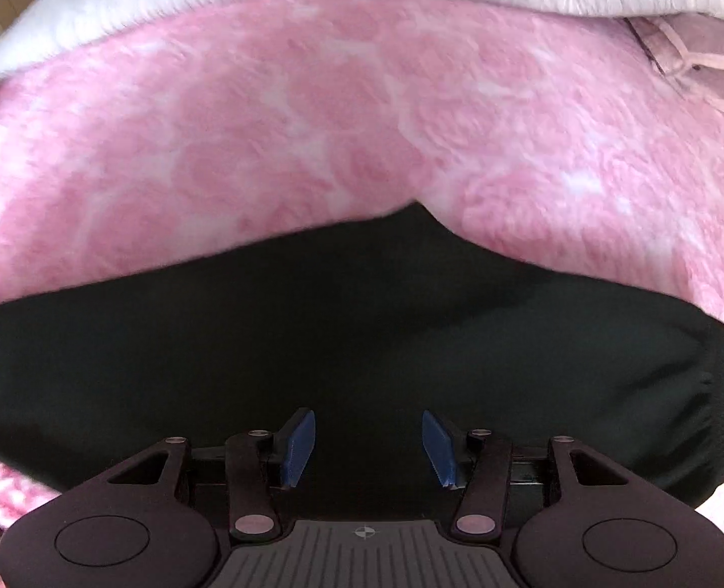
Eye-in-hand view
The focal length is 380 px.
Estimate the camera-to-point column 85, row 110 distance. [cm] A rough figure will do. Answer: 39 centimeters
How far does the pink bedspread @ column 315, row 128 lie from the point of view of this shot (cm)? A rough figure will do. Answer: 36 centimeters
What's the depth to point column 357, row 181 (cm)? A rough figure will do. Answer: 33 centimeters
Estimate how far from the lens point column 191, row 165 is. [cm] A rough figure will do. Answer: 34 centimeters
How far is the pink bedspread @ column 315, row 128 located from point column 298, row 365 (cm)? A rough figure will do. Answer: 24 centimeters
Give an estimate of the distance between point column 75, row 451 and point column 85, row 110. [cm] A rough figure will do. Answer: 46 centimeters
